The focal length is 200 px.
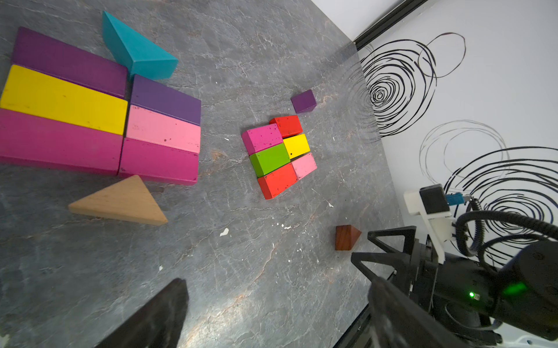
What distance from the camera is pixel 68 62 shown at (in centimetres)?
14.4

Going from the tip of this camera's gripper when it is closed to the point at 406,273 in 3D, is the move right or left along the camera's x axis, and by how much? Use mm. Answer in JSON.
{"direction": "right", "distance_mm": 158}

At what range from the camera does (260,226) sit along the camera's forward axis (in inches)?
9.70

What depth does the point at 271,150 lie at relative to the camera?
0.269 m

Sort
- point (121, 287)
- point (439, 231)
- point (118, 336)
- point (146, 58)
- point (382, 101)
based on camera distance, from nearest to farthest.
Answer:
point (118, 336)
point (121, 287)
point (146, 58)
point (439, 231)
point (382, 101)

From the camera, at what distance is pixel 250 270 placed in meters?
0.222

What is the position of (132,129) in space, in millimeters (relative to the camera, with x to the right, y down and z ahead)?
(-120, -36, 162)

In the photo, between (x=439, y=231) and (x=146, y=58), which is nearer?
(x=146, y=58)

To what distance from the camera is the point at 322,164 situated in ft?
1.242

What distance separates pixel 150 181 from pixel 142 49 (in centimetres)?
10.7

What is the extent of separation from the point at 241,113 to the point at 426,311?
33.8cm

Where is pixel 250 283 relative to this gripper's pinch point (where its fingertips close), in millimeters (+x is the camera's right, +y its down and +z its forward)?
(-29, 62, 124)

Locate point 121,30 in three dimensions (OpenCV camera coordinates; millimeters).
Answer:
(-127, -112, 160)

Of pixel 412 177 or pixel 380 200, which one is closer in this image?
pixel 380 200

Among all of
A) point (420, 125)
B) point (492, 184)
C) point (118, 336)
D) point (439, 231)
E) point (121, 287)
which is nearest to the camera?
point (118, 336)

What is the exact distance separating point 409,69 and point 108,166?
846 mm

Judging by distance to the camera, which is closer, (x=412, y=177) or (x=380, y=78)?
(x=412, y=177)

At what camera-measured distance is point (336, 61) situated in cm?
56.1

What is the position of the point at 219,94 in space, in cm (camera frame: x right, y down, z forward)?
(-7.4, -9.7, 24.9)

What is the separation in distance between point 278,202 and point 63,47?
0.243 meters

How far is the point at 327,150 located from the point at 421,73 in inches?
20.38

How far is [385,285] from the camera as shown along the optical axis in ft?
0.275

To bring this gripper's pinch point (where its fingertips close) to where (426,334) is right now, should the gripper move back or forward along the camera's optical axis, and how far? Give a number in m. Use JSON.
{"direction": "back", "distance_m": 0.035}

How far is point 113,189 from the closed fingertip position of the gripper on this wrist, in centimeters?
12.5

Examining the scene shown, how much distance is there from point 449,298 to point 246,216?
0.899 feet

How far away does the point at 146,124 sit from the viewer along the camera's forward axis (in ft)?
0.557

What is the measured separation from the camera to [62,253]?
0.429ft
